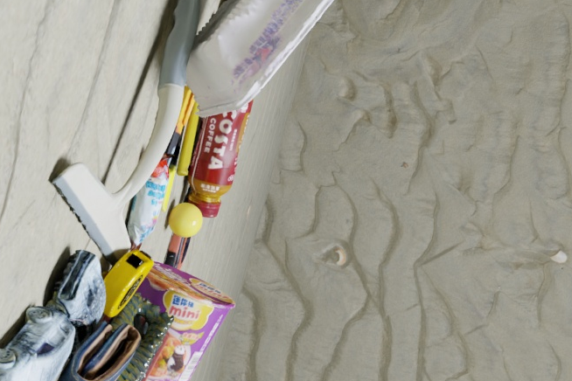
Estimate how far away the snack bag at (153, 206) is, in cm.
73.9
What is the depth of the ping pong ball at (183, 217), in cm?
94.3
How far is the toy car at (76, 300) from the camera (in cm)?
59.1
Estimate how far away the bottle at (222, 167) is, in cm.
98.7
